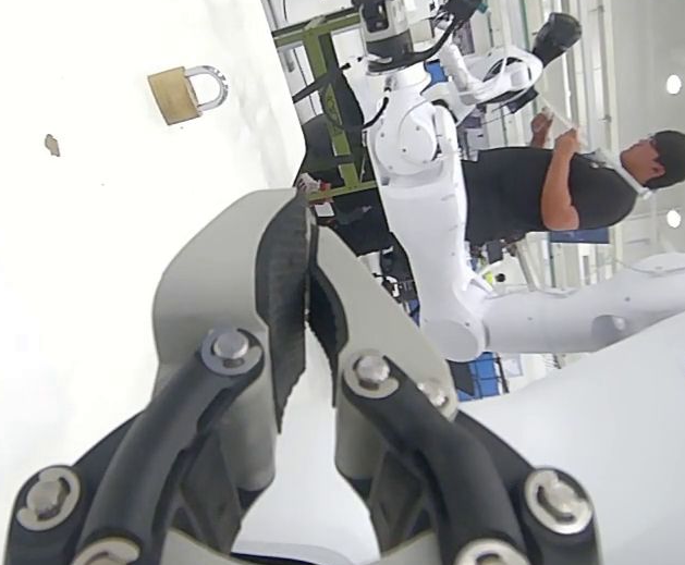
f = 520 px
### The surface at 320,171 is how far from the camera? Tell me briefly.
About 2150 millimeters.

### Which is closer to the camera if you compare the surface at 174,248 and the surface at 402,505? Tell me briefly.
Going with the surface at 402,505.

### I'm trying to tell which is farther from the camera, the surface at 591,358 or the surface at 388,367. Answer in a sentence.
The surface at 591,358 is further.

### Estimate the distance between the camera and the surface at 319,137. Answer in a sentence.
It's about 2275 millimeters away.

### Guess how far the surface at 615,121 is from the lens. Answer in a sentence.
That's 5235 millimeters.

